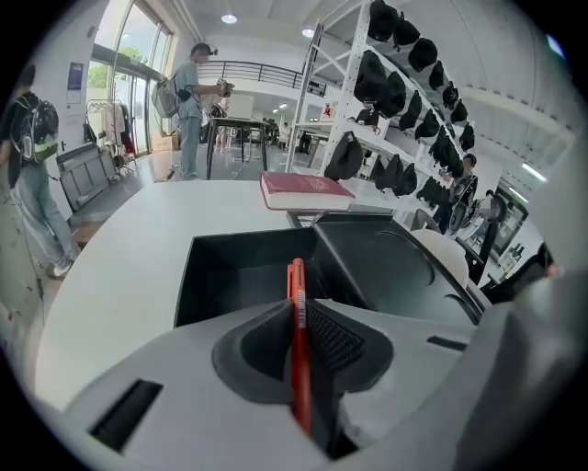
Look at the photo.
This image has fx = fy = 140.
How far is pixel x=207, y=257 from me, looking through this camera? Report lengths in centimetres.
12.6 centimeters
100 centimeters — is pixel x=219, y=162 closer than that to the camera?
Nope
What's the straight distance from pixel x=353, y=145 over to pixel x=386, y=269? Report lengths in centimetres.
63.5 centimeters
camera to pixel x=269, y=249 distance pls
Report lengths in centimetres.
14.8 centimeters
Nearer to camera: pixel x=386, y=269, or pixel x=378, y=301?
Pixel x=378, y=301
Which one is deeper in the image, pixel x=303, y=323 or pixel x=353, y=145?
Pixel x=353, y=145
